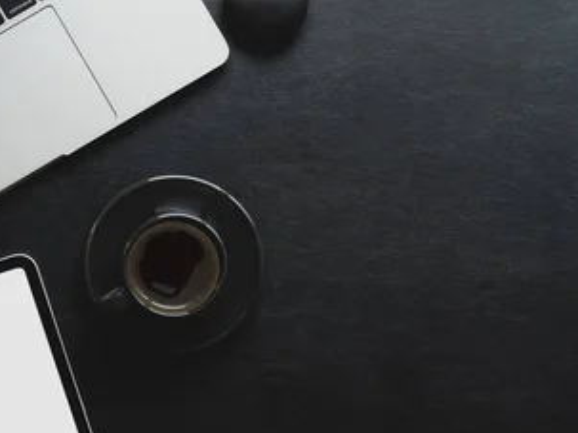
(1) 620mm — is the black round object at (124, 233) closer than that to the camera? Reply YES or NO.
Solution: NO
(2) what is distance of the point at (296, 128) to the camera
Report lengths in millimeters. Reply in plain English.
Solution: Relative to the camera, the point at (296, 128) sits at a depth of 1186mm.
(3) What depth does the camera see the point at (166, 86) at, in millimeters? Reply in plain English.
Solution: Measured from the camera, the point at (166, 86) is 1157mm away.
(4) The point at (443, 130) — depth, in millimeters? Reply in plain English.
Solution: The distance between the camera and the point at (443, 130) comes out to 1188mm.
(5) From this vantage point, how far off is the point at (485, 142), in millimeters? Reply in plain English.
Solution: Looking through the camera, the point at (485, 142) is about 1189mm away.
